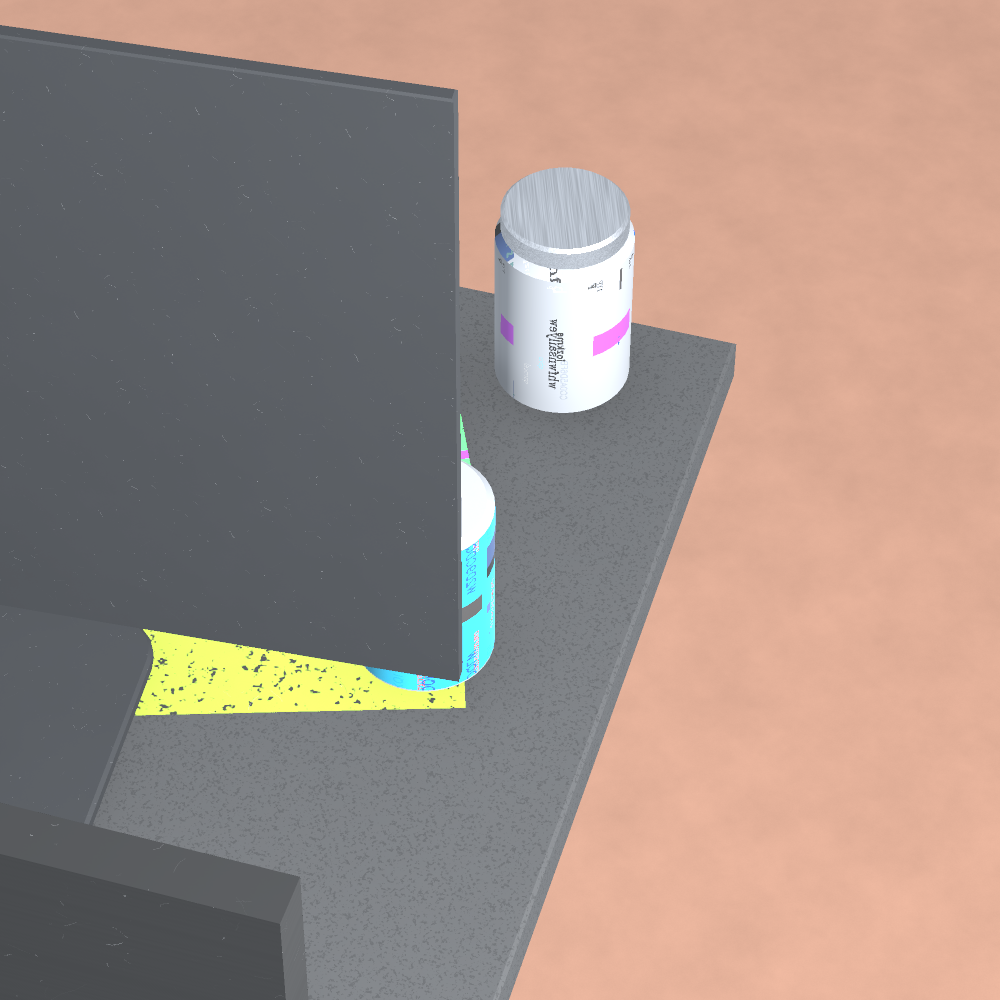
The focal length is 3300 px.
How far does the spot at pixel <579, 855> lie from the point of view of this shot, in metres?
It's 2.48 metres away.

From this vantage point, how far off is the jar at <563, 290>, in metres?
Looks like 1.78 metres.

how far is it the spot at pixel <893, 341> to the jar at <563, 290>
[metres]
approx 1.13 metres

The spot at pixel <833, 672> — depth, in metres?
Close to 2.61 metres.

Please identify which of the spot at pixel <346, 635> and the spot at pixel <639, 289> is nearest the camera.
The closer one is the spot at pixel <346, 635>.

